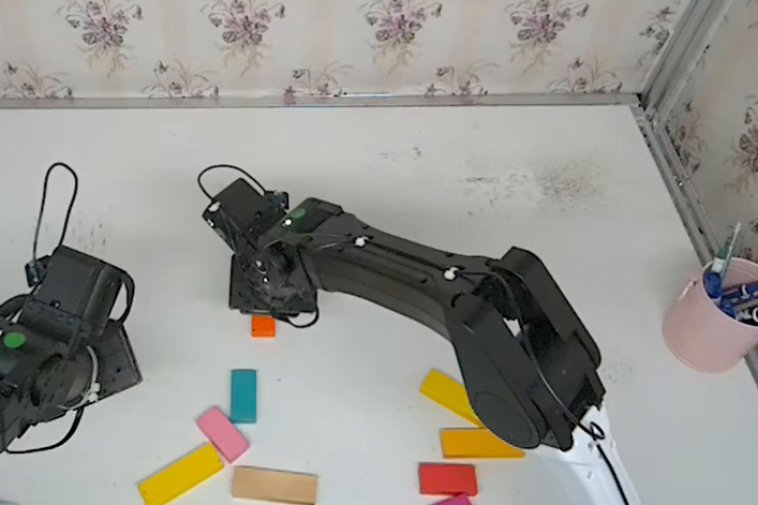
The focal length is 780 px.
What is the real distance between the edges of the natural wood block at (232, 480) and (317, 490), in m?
0.094
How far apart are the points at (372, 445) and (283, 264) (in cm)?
28.6
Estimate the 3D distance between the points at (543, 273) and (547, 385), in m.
0.082
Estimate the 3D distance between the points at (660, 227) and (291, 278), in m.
0.642
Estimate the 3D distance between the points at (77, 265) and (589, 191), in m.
0.790
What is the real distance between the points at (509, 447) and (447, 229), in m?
0.520
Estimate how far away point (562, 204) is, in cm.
111.0
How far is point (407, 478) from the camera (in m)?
0.862
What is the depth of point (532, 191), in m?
1.125
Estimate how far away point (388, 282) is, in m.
0.642
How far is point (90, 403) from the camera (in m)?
0.731
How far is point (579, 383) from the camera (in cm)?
59.9
